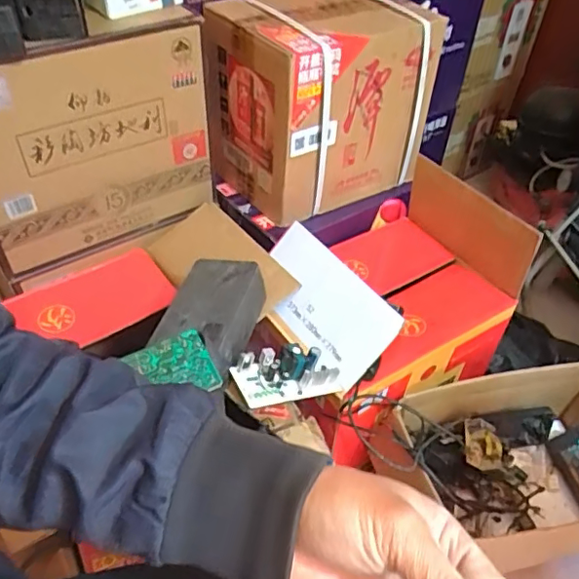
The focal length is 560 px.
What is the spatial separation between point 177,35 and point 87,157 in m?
0.214

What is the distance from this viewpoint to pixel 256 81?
2.807 ft

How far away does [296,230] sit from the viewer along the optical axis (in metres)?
0.914

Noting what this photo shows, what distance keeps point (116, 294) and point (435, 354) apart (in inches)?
21.44

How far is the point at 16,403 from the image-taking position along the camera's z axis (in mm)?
303

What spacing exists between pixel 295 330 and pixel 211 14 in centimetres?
48.4

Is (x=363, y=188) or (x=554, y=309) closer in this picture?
(x=363, y=188)

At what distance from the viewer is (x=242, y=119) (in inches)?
36.75

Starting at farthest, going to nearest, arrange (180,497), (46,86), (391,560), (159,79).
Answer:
(159,79)
(46,86)
(180,497)
(391,560)

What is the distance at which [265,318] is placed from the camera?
0.896 m

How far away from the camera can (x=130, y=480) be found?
28.2 cm

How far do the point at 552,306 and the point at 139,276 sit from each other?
0.942 meters

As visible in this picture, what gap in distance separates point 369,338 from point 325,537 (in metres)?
0.542

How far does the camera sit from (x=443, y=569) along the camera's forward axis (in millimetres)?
235

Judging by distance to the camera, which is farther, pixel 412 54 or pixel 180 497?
pixel 412 54

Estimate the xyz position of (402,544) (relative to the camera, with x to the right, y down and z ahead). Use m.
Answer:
(0.051, 0.114, 0.238)

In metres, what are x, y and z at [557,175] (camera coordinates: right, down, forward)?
(0.613, -0.257, 1.297)

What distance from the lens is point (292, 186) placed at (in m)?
0.923

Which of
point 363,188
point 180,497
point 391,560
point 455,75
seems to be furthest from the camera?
point 455,75

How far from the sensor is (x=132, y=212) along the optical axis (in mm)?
942

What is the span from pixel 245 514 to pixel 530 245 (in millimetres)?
726

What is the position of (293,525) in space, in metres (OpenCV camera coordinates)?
(0.002, 0.115, 0.259)

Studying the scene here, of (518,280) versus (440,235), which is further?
(440,235)
